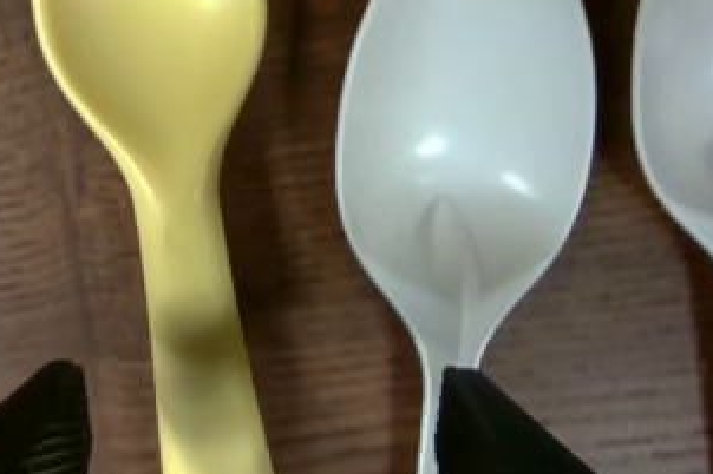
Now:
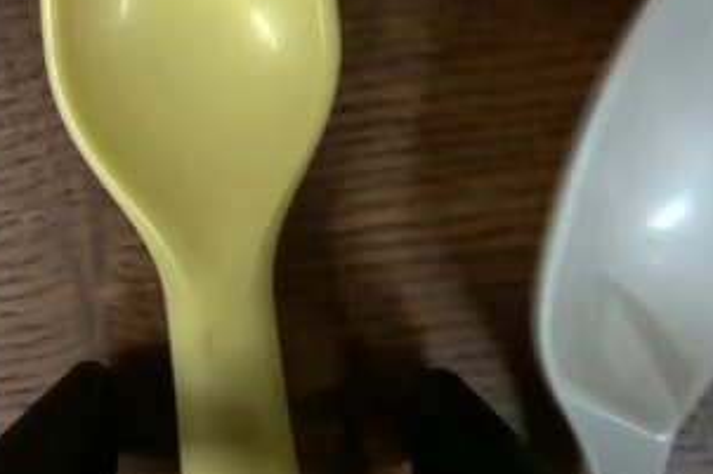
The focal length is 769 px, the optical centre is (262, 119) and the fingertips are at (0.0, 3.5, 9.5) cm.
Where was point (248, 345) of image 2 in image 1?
[200, 240]
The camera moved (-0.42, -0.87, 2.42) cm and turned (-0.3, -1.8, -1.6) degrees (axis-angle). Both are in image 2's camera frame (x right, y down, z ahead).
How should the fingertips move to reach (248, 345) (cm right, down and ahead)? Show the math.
Match in image 1: (200, 240)
Lens distortion: small
With the camera's turn undone = (200, 240) rotated by (0.3, 1.8, 1.6) degrees = (221, 234)
Parallax in y = 234 - 345 = -111 px
Pixels from centre = 234 - 119 = 115 px
Depth = (focal length × move down - pixels from centre × move ahead) / parallax = (769 × (-0.87) - 115 × 2.42) / (-111) = (-669.03 - 278.3) / (-111) = -947.33 / (-111) = 8.5 cm
Right of the camera = (x - centre x) × depth / focal length = (248 - 262) × 8.5 / 769 = -0.2 cm
Down from the camera = (y - centre y) × depth / focal length = (345 - 119) × 8.5 / 769 = 2.5 cm
Offset = (right, down, depth) - fingertips = (-0.2, 2.5, 8.5) - (0.0, 3.5, 9.5) = (-0.2, -1.0, -1.0) cm
Would closing now pinch that exact spot? maybe
